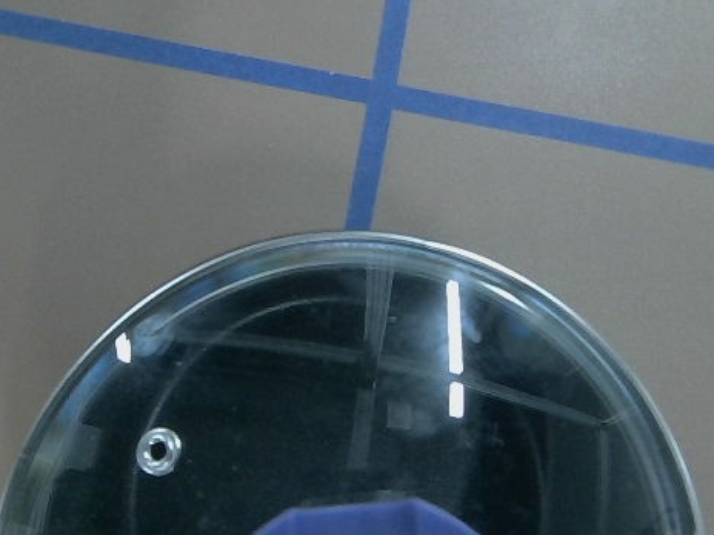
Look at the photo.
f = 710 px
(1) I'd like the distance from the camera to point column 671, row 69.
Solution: 29.0 cm
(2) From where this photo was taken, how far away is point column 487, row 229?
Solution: 27.8 cm
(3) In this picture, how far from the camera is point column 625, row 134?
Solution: 28.6 cm
